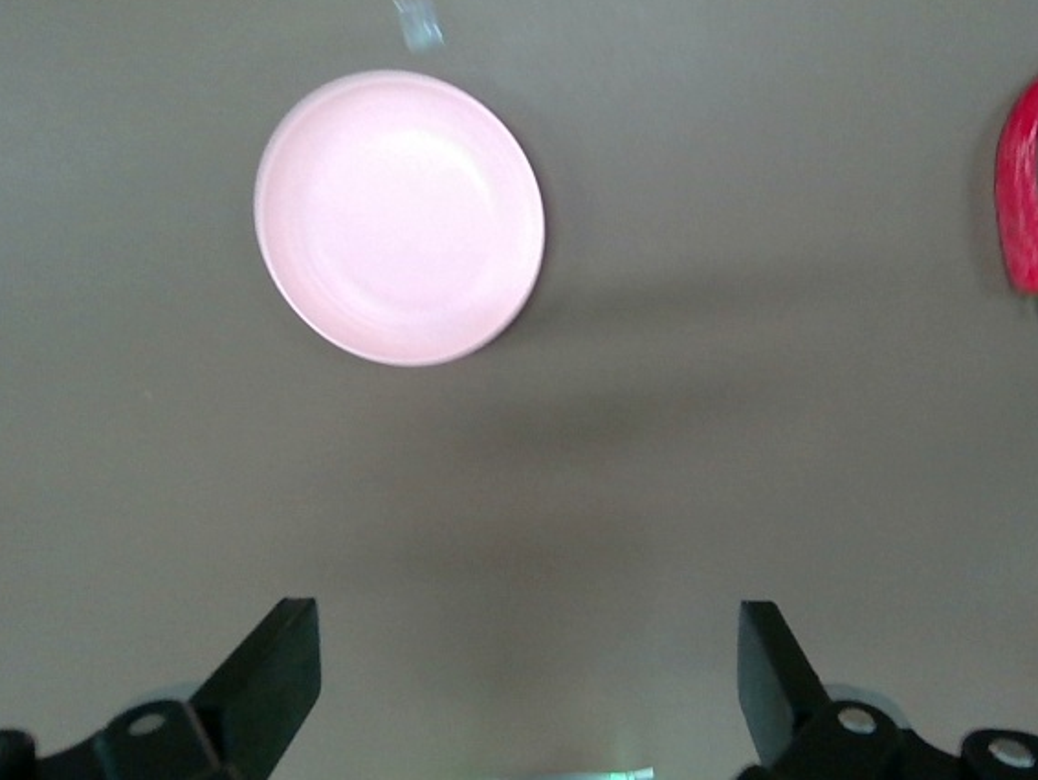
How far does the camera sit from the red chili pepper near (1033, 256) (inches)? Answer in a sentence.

The depth of the red chili pepper near (1033, 256) is 19.1 inches.

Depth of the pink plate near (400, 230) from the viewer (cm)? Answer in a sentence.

Looking through the camera, the pink plate near (400, 230) is about 50.4 centimetres away.

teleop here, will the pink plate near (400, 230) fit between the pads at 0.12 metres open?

no

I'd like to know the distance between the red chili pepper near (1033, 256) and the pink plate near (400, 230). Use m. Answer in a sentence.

Between the red chili pepper near (1033, 256) and the pink plate near (400, 230), the distance is 0.441 metres.

